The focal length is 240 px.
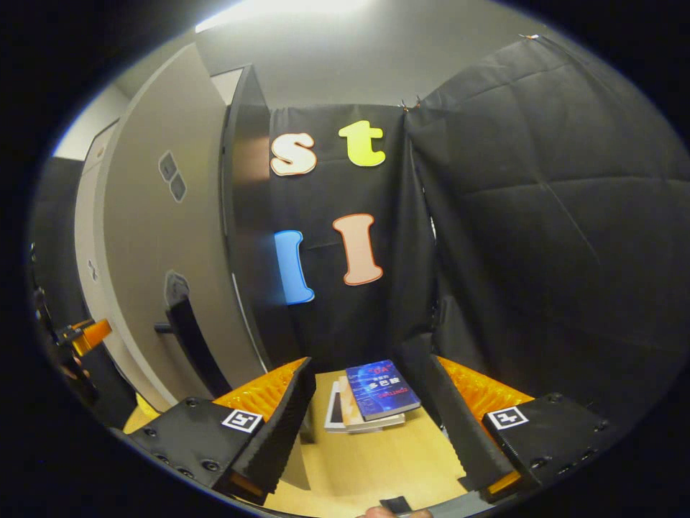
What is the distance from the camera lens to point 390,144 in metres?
0.924

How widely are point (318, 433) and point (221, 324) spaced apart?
1.816 feet

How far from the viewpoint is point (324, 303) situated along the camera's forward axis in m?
0.894

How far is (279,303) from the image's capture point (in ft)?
1.858

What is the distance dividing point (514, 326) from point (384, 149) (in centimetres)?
94.5

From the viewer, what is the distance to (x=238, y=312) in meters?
0.331

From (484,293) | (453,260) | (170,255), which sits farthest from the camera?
(453,260)

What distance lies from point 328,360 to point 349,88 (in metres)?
1.471

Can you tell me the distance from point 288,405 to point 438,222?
0.904m

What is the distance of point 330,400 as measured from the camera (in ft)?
2.093

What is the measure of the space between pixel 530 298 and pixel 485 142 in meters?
0.542

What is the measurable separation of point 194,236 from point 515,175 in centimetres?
70.0

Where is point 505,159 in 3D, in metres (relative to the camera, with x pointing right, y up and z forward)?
(0.433, 0.321, 0.477)

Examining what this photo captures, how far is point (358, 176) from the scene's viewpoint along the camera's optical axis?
901 millimetres

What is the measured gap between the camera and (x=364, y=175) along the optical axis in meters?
0.905

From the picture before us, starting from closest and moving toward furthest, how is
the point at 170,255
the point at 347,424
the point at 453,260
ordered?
the point at 170,255, the point at 347,424, the point at 453,260

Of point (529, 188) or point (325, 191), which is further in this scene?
point (325, 191)

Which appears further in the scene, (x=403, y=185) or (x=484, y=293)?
(x=403, y=185)

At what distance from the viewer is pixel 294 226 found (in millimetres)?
855

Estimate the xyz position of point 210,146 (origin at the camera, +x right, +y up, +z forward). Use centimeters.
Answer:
(-19.9, 18.2, 25.9)

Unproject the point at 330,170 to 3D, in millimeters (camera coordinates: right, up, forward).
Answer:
(-66, 405, 877)

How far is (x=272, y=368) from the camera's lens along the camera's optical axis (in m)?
0.361
